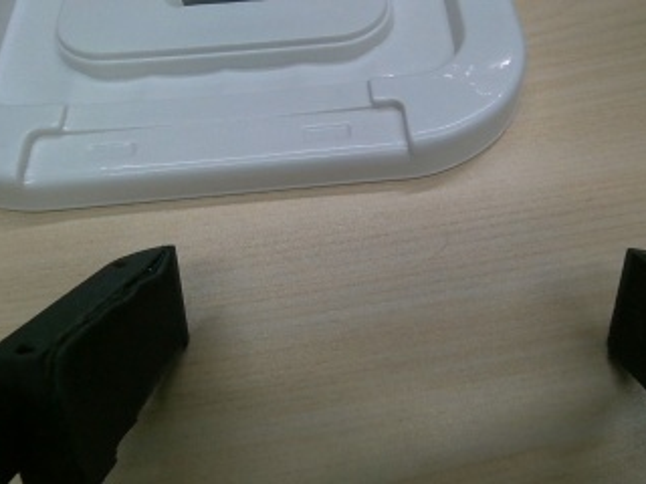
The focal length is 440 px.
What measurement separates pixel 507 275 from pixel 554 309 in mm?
13

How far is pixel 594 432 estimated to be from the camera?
88 millimetres

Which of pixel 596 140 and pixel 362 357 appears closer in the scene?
pixel 362 357

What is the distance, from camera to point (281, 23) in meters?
0.130

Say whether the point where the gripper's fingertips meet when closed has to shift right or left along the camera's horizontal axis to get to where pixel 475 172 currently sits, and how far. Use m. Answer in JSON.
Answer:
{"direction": "right", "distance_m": 0.023}

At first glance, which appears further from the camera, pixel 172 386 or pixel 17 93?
pixel 17 93

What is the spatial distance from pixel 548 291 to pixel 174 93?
11.4 cm

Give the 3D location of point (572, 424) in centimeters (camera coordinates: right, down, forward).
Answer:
(5.3, 3.9, 8.9)

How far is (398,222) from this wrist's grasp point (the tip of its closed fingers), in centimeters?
1.3

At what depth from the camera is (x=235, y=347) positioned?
0.102 meters

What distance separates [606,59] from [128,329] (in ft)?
0.502

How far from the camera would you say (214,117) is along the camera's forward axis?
119 millimetres

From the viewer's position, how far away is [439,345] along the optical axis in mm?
98

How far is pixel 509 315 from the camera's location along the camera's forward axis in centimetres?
10.0

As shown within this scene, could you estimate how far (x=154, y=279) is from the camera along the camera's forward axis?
0.078 meters

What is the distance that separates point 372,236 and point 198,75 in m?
0.071

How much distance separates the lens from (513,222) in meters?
0.110

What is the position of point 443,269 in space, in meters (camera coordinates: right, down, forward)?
(0.030, 0.007, 0.106)

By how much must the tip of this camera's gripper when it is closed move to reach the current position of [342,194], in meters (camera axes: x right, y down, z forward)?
(-0.013, -0.020, 0.005)

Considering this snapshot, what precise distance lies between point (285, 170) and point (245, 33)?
0.047m

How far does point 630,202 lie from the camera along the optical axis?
0.110m

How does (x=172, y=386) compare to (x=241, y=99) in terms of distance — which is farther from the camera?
(x=241, y=99)

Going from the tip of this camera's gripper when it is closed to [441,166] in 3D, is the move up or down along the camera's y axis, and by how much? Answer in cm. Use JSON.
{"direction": "up", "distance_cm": 2.8}

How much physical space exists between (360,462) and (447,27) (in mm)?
123

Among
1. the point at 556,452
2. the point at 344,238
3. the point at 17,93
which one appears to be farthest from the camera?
the point at 17,93

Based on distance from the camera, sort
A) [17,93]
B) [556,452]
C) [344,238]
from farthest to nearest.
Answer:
1. [17,93]
2. [344,238]
3. [556,452]

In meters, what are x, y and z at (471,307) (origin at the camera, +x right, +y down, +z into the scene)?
(0.035, 0.016, 0.102)
